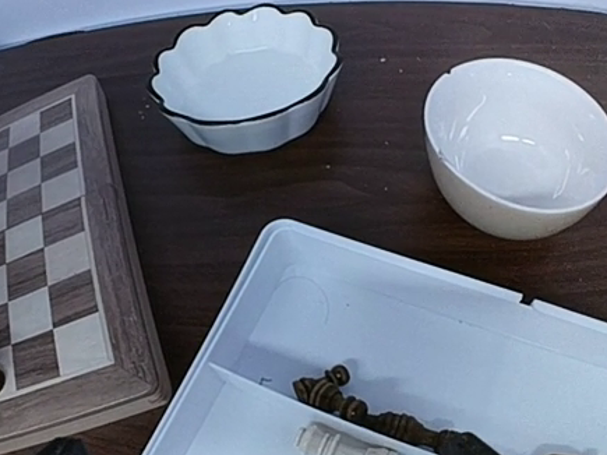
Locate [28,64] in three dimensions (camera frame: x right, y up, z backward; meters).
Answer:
(-0.300, 0.180, -0.439)

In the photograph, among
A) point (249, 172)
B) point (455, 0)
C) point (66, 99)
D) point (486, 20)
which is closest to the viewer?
point (249, 172)

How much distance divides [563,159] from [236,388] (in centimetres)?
23.6

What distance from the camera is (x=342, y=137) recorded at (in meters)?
0.330

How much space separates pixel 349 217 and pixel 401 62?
160 millimetres

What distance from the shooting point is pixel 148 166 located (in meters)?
0.332

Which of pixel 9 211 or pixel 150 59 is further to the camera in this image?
pixel 150 59

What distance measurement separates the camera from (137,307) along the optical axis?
24.4 centimetres

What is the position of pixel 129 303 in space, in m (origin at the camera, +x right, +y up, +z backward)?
(-0.095, -0.042, -0.244)

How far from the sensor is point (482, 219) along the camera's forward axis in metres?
0.241

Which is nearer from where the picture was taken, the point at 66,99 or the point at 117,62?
the point at 66,99

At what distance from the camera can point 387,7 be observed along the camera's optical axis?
0.419m

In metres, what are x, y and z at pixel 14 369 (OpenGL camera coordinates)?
(-0.162, -0.083, -0.226)

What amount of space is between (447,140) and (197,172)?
0.169 metres

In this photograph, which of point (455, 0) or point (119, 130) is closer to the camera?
point (119, 130)

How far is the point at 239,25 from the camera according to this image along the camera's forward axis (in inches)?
14.26

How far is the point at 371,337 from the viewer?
246mm

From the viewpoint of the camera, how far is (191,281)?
278 millimetres

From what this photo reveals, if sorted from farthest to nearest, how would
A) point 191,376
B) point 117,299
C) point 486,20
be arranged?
point 486,20
point 117,299
point 191,376

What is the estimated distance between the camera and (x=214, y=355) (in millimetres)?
217

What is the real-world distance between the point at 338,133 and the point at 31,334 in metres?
0.242

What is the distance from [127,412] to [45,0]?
1.571 ft
